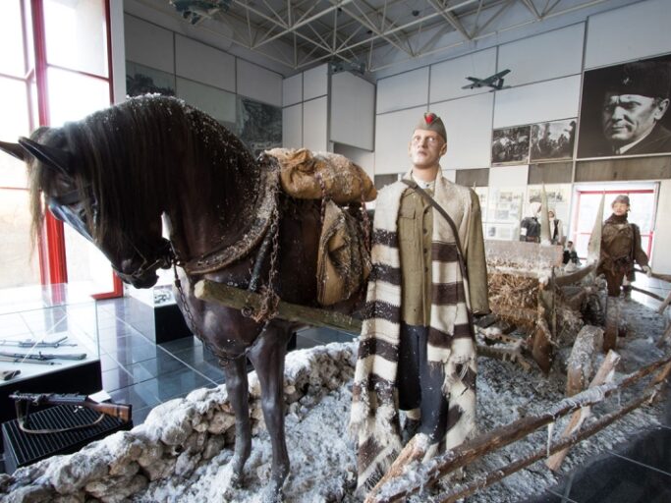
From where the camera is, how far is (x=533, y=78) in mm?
12149

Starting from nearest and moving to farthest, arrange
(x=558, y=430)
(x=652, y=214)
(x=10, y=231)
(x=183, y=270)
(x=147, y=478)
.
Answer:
(x=183, y=270) → (x=147, y=478) → (x=558, y=430) → (x=10, y=231) → (x=652, y=214)

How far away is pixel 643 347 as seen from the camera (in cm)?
442

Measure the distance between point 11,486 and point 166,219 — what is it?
4.90 ft

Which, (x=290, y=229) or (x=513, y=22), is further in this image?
(x=513, y=22)

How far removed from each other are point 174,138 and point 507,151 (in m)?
13.8

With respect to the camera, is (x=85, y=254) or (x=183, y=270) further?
(x=85, y=254)

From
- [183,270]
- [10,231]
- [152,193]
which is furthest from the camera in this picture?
[10,231]

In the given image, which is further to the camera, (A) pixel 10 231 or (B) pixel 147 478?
(A) pixel 10 231

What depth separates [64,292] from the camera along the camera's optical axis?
4.37 m

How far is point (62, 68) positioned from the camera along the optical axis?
6288 millimetres

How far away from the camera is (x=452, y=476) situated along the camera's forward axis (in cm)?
217

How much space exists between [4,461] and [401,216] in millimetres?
3259

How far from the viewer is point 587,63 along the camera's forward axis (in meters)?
11.1

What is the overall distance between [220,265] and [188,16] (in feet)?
35.8

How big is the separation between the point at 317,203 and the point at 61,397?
2.36 meters

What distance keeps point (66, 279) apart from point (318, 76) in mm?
11876

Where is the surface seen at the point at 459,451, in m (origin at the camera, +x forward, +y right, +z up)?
(1.36, 0.48, -0.77)

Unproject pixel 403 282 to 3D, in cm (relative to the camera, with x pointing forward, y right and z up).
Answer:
(190, 37, -17)

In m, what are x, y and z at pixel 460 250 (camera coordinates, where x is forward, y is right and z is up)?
(1.81, 0.65, 0.01)

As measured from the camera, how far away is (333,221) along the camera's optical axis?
5.57ft

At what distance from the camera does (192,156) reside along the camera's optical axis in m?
1.46

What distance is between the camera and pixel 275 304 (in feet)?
5.13
